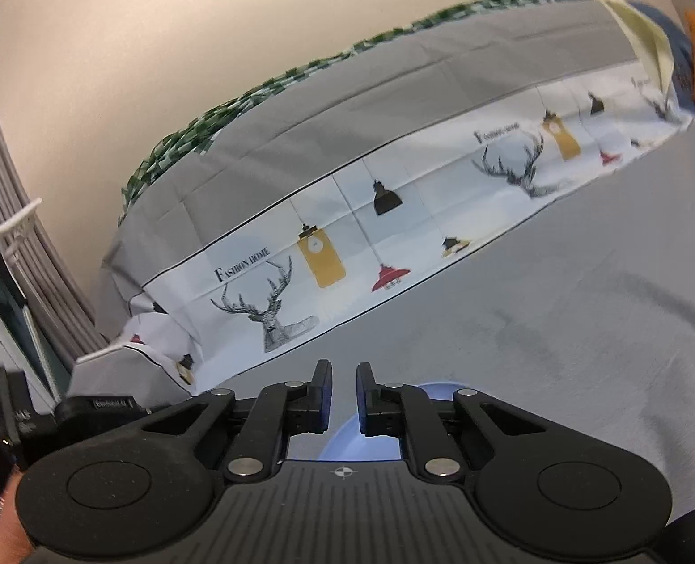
<question>Between point (604, 335) and point (553, 250), how much farther out is the latter?
a) 163 mm
b) 103 mm</question>
<answer>a) 163 mm</answer>
<question>Not the pixel distance, the real one: how far is point (553, 250) from point (379, 89)?
a) 1229 mm
b) 466 mm
c) 1996 mm
d) 756 mm</question>
<answer>b) 466 mm</answer>
<question>For this image, is point (379, 89) less than 860 mm away from the camera?
a) No
b) Yes</question>
<answer>b) Yes</answer>
<question>From this vantage point, how far off is point (119, 238)?
a) 414 mm
b) 675 mm
c) 254 mm</question>
<answer>b) 675 mm</answer>
<question>Now determine: point (611, 371) or point (470, 176), which is farther from the camera?
a) point (470, 176)
b) point (611, 371)</question>
<answer>a) point (470, 176)</answer>
